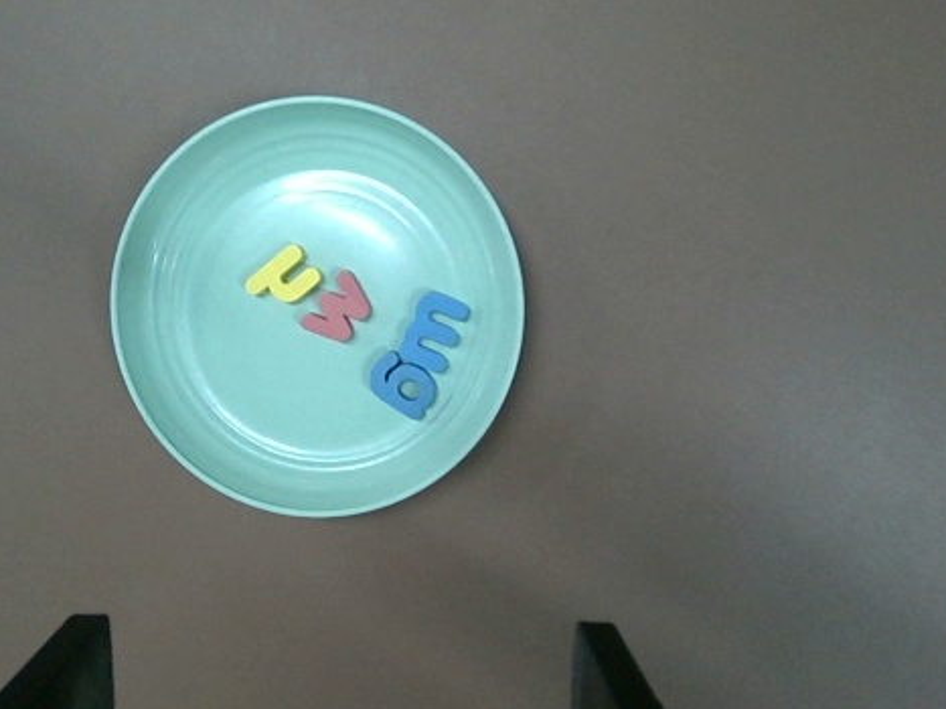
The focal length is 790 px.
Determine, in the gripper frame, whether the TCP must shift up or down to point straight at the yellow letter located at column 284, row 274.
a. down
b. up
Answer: b
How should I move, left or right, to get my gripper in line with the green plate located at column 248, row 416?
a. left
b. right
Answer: a
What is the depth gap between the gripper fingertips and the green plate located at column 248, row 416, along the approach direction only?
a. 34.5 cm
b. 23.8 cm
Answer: b
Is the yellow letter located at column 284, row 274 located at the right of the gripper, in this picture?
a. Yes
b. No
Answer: b
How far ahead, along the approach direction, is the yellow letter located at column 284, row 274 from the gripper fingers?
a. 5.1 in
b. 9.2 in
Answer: b
